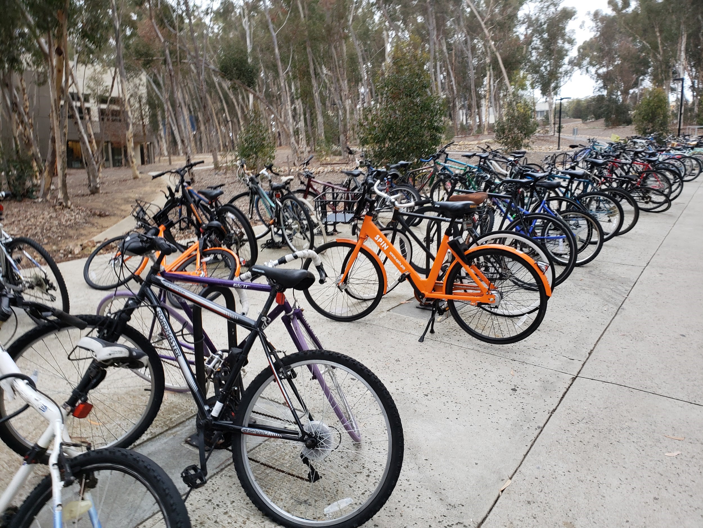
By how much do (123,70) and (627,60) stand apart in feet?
124

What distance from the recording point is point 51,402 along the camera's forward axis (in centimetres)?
176

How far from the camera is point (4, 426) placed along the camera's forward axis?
252 cm

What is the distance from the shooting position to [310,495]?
2.38 m

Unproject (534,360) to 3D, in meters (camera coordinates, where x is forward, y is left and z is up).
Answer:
(3.76, -1.26, -0.66)

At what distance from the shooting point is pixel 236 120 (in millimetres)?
42938

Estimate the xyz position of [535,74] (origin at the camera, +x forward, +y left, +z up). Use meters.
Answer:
(42.47, -14.22, 14.65)

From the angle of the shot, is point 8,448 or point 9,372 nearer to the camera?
point 9,372

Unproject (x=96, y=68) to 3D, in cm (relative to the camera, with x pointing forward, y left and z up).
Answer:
(3127, 1452, 1110)

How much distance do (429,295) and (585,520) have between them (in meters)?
2.04

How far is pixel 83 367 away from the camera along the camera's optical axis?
2.48 metres

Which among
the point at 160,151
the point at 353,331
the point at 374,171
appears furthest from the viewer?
the point at 160,151

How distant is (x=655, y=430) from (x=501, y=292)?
139 centimetres

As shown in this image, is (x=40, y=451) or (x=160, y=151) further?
(x=160, y=151)

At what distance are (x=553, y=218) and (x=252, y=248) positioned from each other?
297 cm

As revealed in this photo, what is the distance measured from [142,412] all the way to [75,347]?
485 millimetres

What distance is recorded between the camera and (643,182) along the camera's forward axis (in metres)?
9.63

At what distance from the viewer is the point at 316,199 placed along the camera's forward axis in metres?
7.04

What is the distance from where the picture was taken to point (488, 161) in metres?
7.96

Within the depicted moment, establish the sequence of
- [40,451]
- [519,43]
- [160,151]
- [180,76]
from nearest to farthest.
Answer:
[40,451] < [180,76] < [519,43] < [160,151]

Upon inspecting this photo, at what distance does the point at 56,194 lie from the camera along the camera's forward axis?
15.1m

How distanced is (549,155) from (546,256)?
8.29 meters

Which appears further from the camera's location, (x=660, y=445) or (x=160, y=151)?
(x=160, y=151)
